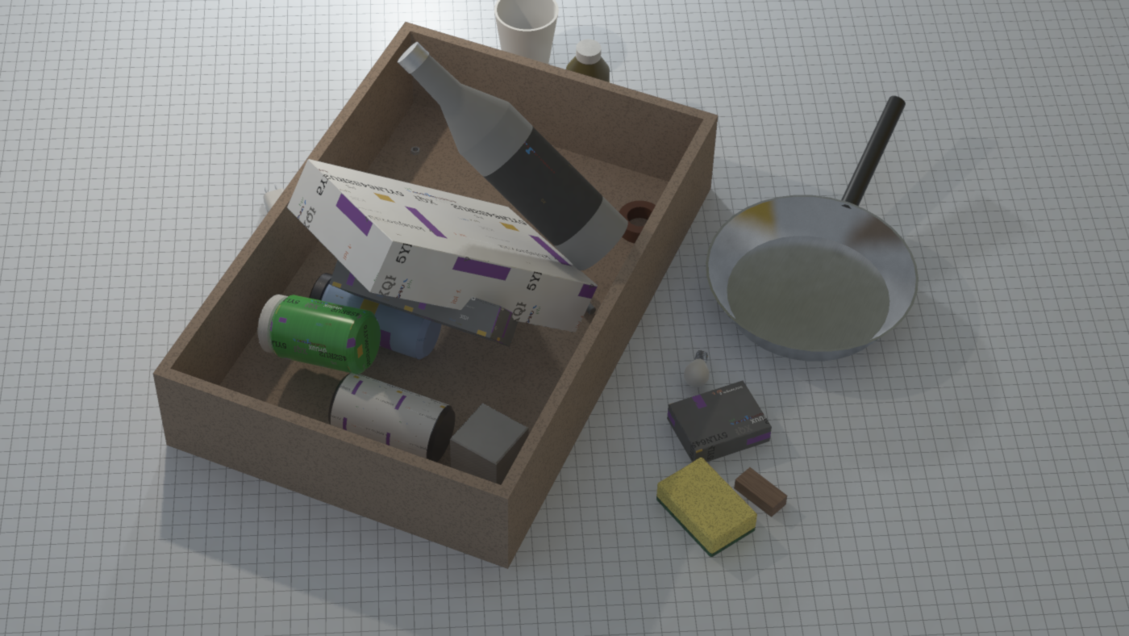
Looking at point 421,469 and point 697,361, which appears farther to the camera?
point 697,361

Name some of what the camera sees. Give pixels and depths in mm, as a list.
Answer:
- box (439, 246): 2243 mm
- cup (527, 27): 2735 mm

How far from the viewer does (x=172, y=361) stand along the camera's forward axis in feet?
7.411

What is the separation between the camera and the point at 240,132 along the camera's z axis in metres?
2.656

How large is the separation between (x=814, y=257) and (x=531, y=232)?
1.108ft

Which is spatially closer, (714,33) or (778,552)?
(778,552)

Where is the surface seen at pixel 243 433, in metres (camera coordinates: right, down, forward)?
(-0.332, 0.120, 2.259)

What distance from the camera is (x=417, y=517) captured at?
7.350 feet

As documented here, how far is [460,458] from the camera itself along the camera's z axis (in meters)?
2.287

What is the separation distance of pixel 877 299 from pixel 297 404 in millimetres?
668

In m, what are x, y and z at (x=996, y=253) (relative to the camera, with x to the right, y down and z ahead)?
(0.504, -0.076, 2.547)

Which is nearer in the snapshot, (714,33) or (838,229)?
(838,229)

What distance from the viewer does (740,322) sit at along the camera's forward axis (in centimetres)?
246.3

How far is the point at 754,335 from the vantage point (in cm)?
240.0

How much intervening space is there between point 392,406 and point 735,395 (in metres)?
0.374

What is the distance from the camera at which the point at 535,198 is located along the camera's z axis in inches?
91.79

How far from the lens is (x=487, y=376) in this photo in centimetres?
240.5

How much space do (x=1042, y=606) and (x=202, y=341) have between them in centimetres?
91.5
